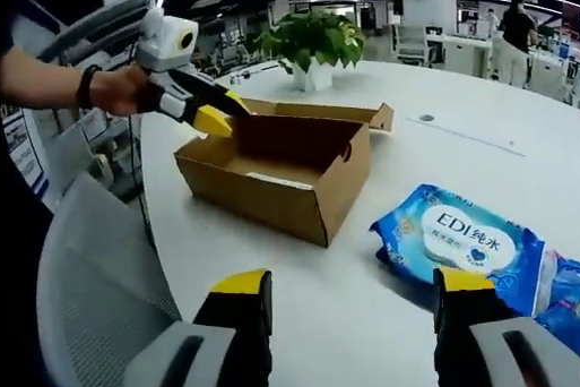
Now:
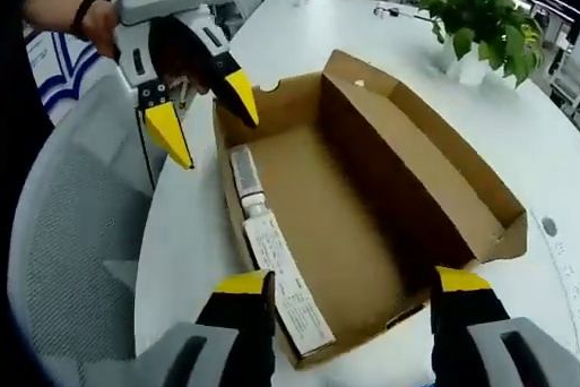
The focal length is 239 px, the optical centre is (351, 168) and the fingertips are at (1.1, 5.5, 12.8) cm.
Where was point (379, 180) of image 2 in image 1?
[300, 143]
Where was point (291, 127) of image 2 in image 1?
[229, 159]
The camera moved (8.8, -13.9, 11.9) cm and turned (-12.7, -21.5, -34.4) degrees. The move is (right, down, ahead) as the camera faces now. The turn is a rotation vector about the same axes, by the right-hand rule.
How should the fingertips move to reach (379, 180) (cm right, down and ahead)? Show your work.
Same point in image 1: (300, 143)
Lens distortion: small
Without the rotation = (300, 143) rotated by (12.7, 21.5, 34.4) degrees = (427, 91)
Disparity in y = 91 - 180 = -89 px
Pixels from centre = 91 - 168 = -77 px
Depth = (focal length * move down - pixels from centre * move ahead) / disparity = (239 * (-13.9) - (-77) * 11.9) / (-89) = (-3322.1 - (-916.3)) / (-89) = -2405.8 / (-89) = 27.0 cm
Right of the camera = (x - centre x) * depth / focal length = (379 - 351) * 27.0 / 239 = 3.2 cm
Down from the camera = (y - centre y) * depth / focal length = (180 - 168) * 27.0 / 239 = 1.4 cm
Offset = (right, down, depth) - fingertips = (3.2, 1.4, 27.0) - (1.1, 5.5, 12.8) = (2.1, -4.1, 14.2) cm
Would closing now pinch that exact spot? no
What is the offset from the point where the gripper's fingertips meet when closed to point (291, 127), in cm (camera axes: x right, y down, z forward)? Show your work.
Same point in image 1: (229, 159)
Lens distortion: too large to triangulate
Estimated depth ~ 34.4 cm
Right of the camera ~ -9.0 cm
Down from the camera ~ -6.1 cm
Offset = (right, down, depth) - fingertips = (-9.0, -6.1, 34.4) - (1.1, 5.5, 12.8) = (-10.1, -11.6, 21.6) cm
Would closing now pinch that exact spot? no
